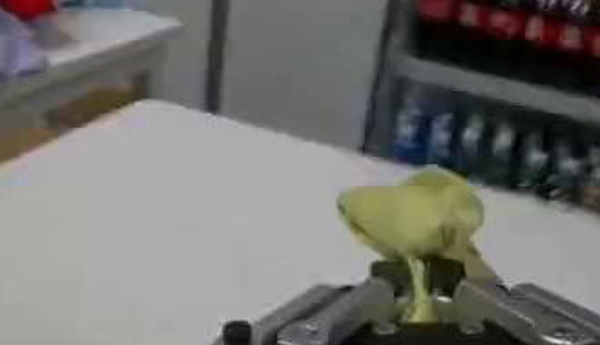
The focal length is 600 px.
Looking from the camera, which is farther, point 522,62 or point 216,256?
point 522,62

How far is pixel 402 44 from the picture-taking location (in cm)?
129.4

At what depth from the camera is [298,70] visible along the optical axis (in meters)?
2.028

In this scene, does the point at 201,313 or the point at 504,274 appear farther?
the point at 504,274

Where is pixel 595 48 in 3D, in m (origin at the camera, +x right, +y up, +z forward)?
(0.613, 0.255, 1.163)

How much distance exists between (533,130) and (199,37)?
3.914 ft

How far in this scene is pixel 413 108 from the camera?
1.473 m

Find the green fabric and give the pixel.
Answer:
(414, 221)

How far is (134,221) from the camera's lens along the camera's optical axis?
1.538 ft

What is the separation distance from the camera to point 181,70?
2163 millimetres

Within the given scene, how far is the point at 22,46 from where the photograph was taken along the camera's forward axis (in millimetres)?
736

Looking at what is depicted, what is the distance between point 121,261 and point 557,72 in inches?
42.77

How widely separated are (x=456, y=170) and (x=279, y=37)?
908 millimetres

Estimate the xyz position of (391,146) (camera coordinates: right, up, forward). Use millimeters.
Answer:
(215, 60, 1386)

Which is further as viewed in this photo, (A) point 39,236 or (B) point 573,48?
(B) point 573,48

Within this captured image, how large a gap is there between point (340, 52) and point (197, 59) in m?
0.512

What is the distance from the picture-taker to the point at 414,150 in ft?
4.412

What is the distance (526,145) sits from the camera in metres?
1.333
